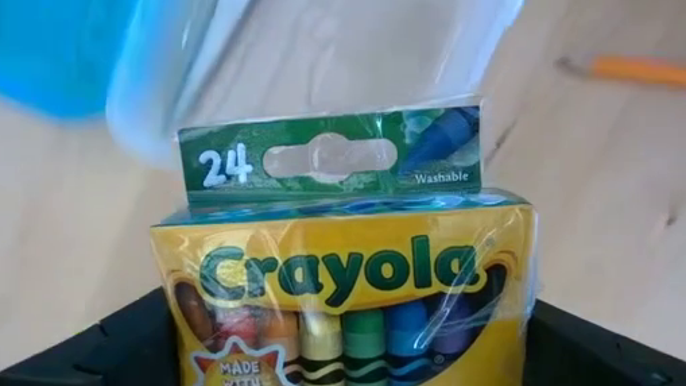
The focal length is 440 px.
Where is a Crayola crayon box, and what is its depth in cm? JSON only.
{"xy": [347, 259], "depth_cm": 7.8}
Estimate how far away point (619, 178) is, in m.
0.203
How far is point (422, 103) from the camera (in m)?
0.201
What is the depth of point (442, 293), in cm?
7.8
